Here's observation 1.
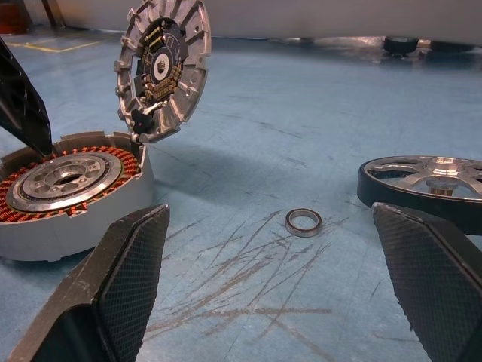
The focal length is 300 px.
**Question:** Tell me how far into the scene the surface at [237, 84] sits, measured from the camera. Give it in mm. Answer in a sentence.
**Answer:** I'd say 395 millimeters.

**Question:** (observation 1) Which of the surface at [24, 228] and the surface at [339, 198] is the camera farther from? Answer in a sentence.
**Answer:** The surface at [339, 198] is further away.

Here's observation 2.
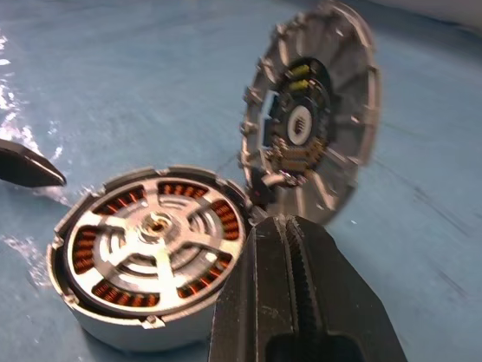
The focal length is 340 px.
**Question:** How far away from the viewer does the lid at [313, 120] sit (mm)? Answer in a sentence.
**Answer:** I'd estimate 142 millimeters.

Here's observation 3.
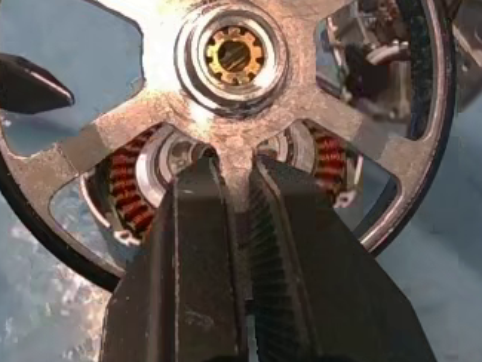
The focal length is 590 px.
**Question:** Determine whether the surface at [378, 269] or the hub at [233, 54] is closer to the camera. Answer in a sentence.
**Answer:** The surface at [378, 269] sits closer.

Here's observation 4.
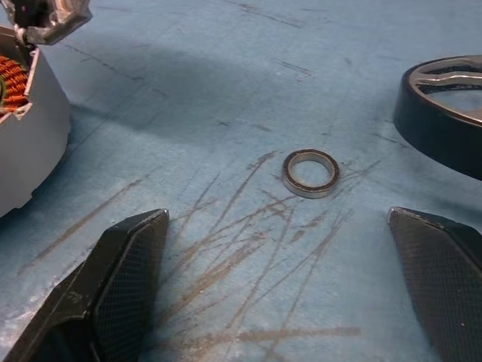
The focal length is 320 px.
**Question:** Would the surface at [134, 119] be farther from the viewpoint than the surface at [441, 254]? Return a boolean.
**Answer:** True

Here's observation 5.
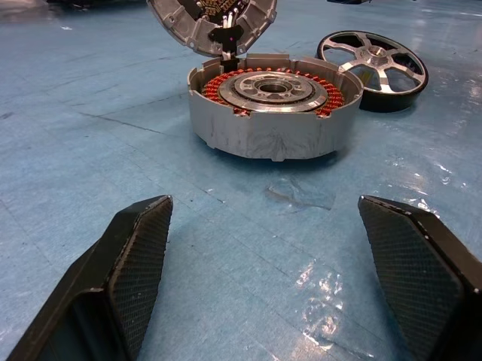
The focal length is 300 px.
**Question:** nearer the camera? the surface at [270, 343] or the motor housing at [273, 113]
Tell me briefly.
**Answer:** The surface at [270, 343], by the look of it.

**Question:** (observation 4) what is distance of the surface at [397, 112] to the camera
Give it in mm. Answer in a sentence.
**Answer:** I'd estimate 119 millimeters.

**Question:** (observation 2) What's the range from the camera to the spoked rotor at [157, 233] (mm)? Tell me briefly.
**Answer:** Close to 164 millimeters.

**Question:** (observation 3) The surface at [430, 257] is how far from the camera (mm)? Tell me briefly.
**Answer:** About 195 millimeters from the camera.

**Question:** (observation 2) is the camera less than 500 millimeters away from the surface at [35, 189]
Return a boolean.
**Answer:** True

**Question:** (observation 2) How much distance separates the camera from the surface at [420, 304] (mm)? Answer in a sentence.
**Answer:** The depth is 168 millimeters.

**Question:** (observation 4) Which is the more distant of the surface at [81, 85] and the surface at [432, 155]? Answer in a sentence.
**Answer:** The surface at [81, 85] is deeper.

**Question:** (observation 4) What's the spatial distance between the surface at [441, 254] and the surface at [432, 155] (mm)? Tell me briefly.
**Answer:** roughly 40 millimeters

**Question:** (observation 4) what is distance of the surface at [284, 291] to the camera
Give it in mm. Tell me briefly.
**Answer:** Close to 94 millimeters.

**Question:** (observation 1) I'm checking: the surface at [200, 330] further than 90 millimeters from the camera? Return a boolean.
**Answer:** True

